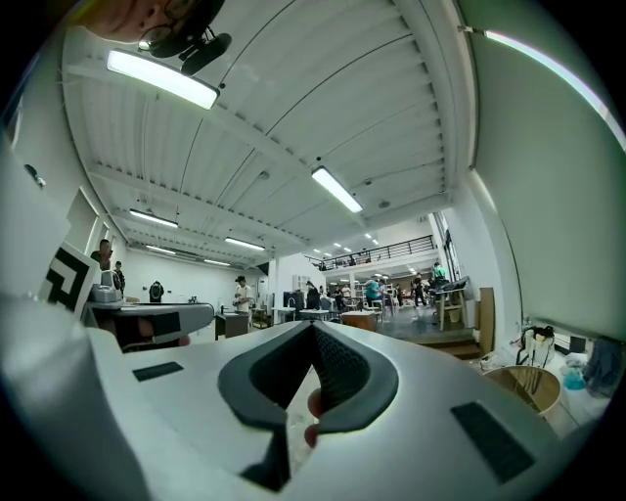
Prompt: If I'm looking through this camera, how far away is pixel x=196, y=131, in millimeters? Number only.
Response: 1171

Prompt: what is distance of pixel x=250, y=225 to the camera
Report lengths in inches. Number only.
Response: 128.0

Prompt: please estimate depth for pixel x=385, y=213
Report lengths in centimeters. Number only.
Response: 305.5

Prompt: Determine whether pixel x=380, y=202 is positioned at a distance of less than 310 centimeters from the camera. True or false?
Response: True

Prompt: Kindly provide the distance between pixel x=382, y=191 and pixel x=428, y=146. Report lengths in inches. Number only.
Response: 42.4

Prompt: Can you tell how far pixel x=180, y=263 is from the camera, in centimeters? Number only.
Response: 459.1

